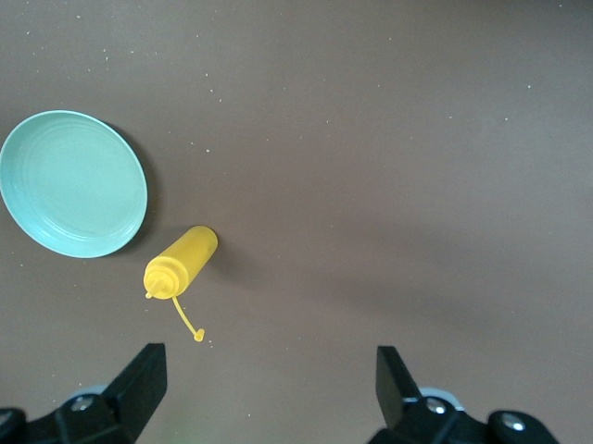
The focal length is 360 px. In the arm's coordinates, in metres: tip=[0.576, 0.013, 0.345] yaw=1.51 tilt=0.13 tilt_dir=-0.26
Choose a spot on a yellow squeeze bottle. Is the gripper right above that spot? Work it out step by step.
Yellow squeeze bottle: pixel (170, 273)
Spot straight below the gripper: (294, 207)
Gap right in the picture ~ -0.127 m
Gap up in the picture ~ -0.040 m
Picture right, in the arm's axes = (cos(yaw), sin(yaw)) = (cos(1.51), sin(1.51)) = (0.061, 0.998)
Picture up, in the arm's axes = (-sin(yaw), cos(yaw)) = (-0.998, 0.061)
Move = gap right * picture right + gap up * picture up = -0.127 * (0.061, 0.998) + (-0.040) * (-0.998, 0.061) = (0.032, -0.129) m
Target = tip + move = (0.576, 0.013) + (0.032, -0.129) = (0.608, -0.116) m
Distance to move = sqrt(0.032**2 + (-0.129)**2) = 0.133 m
Lined up (within 0.02 m)? 0.133 >= 0.02, so no
